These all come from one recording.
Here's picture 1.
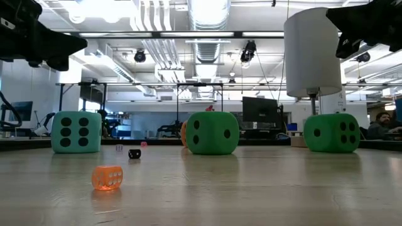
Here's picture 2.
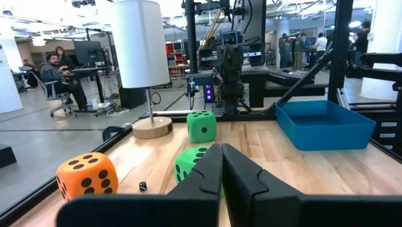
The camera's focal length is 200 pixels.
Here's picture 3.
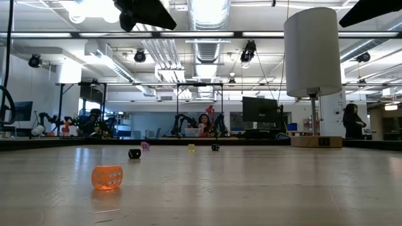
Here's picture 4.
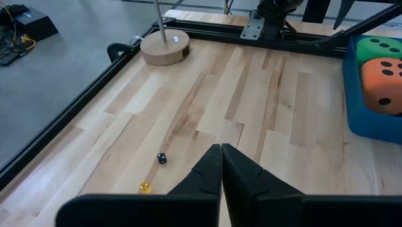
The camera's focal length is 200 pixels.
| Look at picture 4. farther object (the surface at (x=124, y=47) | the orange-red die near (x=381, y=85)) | surface at (x=124, y=47) |
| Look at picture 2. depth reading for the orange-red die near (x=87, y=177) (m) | 0.34 |
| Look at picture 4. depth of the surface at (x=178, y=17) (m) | 0.72 |
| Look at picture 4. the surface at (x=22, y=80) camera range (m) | 2.16 |
